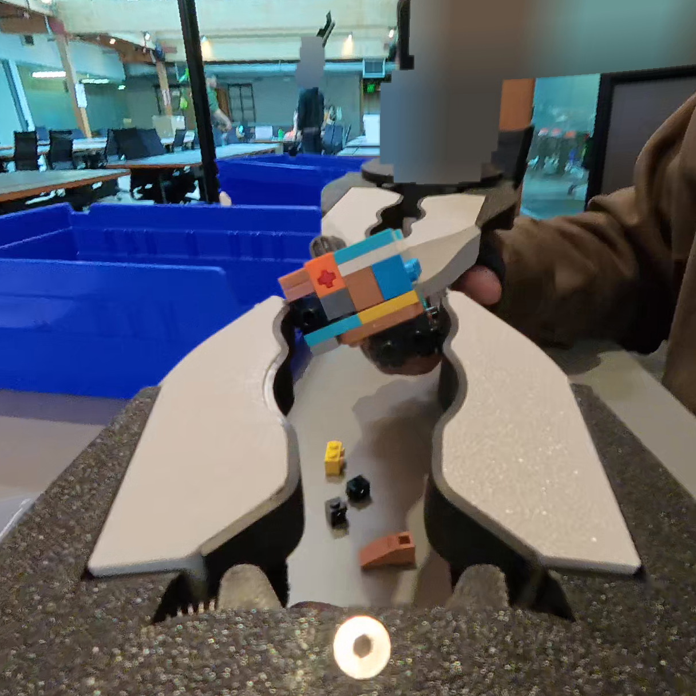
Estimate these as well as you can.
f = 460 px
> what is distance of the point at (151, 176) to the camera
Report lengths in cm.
426.3
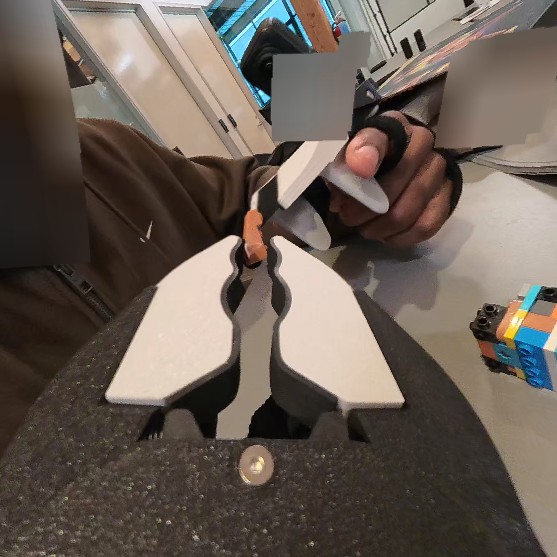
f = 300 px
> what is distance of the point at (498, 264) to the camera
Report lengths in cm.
21.0
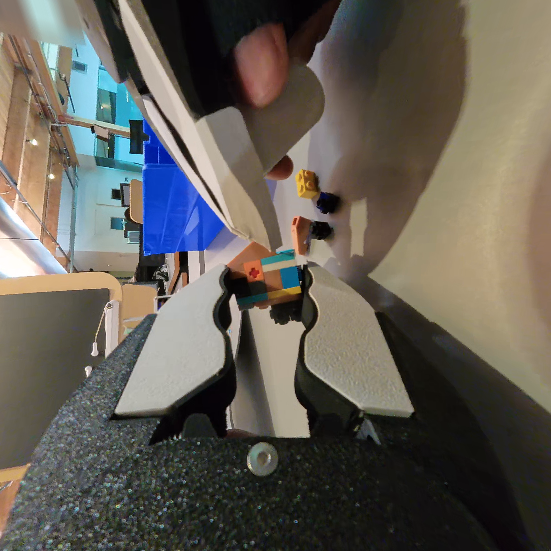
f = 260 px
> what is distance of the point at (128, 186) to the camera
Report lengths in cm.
243.9
